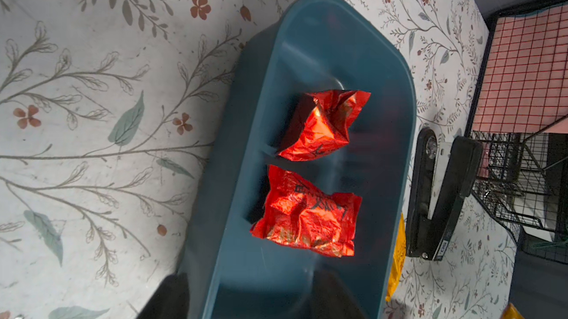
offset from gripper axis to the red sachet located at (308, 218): right: 4.9 cm, then down: 7.5 cm
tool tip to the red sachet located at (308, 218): 14.0 cm
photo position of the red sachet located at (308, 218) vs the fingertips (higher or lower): higher
